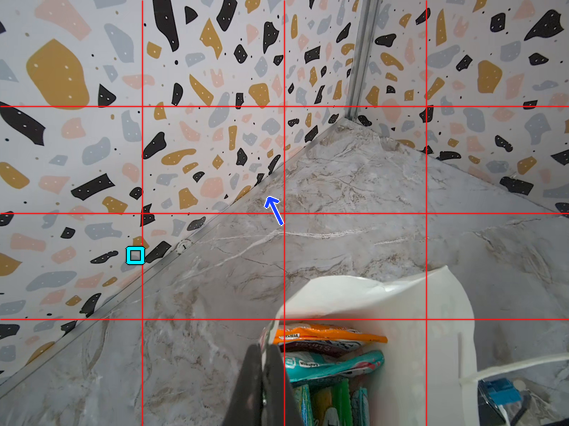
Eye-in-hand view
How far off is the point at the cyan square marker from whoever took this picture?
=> Its depth is about 45.9 centimeters.
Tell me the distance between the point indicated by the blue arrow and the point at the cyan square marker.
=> Somewhere around 30.8 centimeters.
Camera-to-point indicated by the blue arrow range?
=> The depth is 57.4 centimeters.
